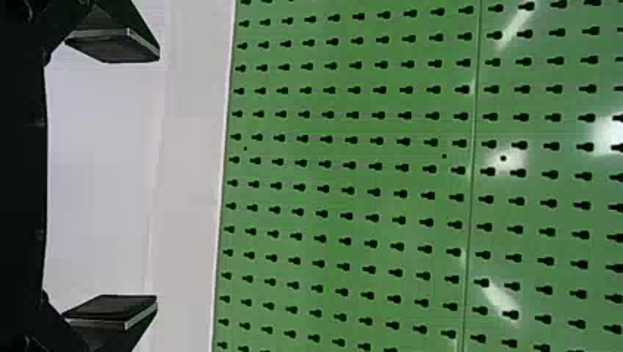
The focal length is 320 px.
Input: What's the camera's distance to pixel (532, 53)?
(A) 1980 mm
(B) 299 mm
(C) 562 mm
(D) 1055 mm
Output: (C)
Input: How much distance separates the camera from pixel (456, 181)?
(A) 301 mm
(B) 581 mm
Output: (B)
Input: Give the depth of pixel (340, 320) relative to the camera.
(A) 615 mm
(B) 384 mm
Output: (A)
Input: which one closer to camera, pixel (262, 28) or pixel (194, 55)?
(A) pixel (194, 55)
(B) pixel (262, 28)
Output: (A)
